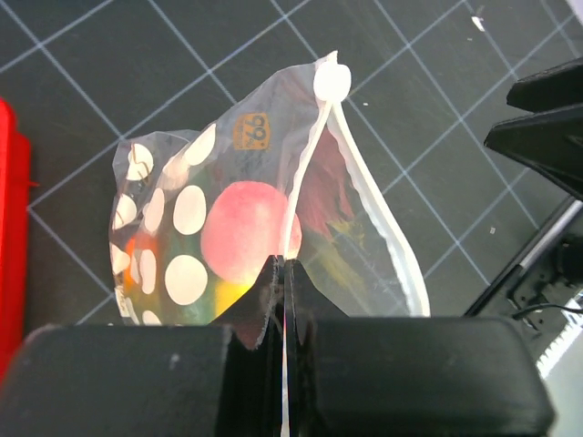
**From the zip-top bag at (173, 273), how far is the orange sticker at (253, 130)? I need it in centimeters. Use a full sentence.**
The real-world distance between the zip-top bag at (173, 273) and the orange sticker at (253, 130) is approximately 9 centimeters.

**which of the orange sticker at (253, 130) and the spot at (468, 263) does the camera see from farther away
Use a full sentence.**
Measured from the camera, the farther of the orange sticker at (253, 130) and the spot at (468, 263) is the spot at (468, 263).

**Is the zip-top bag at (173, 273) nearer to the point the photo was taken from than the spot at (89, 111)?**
Yes.

